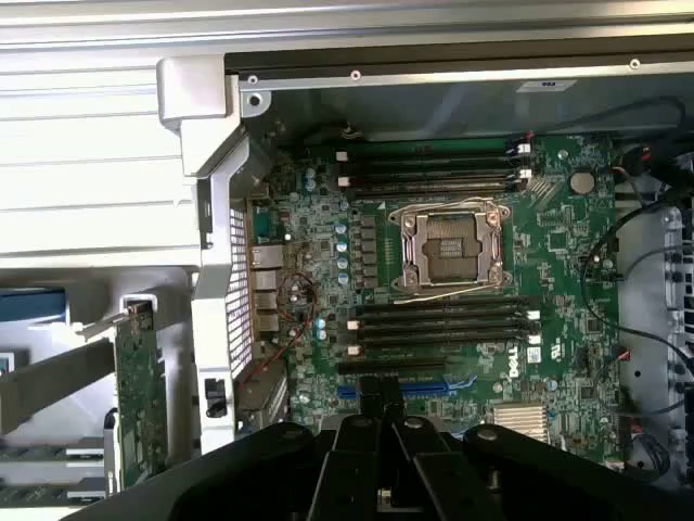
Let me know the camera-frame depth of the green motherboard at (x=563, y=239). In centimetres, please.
35.8 centimetres

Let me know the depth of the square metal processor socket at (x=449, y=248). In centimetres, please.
35.7 centimetres

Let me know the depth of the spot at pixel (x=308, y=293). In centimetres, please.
35.6 centimetres

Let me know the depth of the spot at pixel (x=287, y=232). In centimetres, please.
35.8 centimetres

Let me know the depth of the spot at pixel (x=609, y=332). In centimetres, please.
36.1 centimetres

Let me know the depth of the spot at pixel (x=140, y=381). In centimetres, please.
32.1 centimetres

